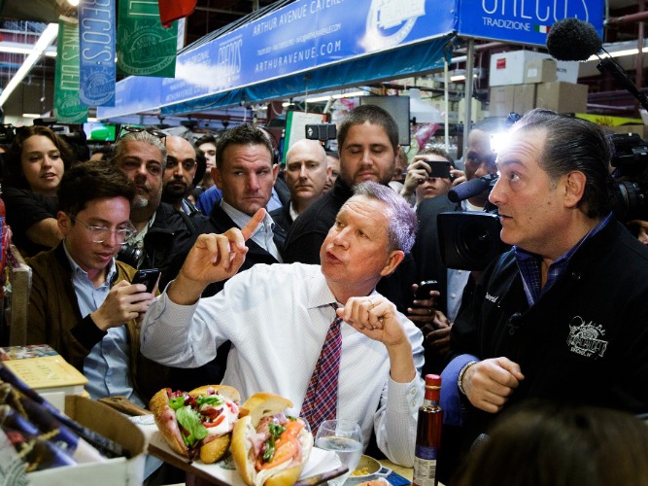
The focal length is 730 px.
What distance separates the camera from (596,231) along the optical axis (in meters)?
2.03

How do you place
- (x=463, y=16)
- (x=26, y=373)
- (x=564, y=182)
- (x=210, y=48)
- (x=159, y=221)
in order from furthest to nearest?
(x=210, y=48) > (x=463, y=16) > (x=159, y=221) > (x=564, y=182) > (x=26, y=373)

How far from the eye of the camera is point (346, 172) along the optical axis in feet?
11.7

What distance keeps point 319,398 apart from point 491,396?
604 millimetres

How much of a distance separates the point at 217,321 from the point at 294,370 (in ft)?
1.08

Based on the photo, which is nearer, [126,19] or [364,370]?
[364,370]

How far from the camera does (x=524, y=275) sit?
2248mm

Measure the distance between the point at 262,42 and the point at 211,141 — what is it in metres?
1.55

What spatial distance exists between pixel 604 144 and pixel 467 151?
2235 mm

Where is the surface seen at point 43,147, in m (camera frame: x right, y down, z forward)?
(-1.69, -0.58, 4.35)

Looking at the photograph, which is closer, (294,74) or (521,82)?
(521,82)

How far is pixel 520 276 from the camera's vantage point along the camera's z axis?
226 centimetres

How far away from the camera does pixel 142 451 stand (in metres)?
0.94

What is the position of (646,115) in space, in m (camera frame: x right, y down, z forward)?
(4.43, -1.76, 10.08)

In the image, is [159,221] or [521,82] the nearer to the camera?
[159,221]

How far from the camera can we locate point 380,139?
3.59 meters

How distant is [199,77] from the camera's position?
10.7 metres

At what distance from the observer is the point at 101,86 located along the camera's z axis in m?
5.86

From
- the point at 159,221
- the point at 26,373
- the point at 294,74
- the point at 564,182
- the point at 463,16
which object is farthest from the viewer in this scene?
the point at 294,74

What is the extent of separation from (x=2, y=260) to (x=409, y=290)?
1866mm

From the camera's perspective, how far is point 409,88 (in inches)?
366

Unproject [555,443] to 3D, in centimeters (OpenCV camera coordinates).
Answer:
(24, 21, 76)

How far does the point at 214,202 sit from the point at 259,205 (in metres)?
1.90
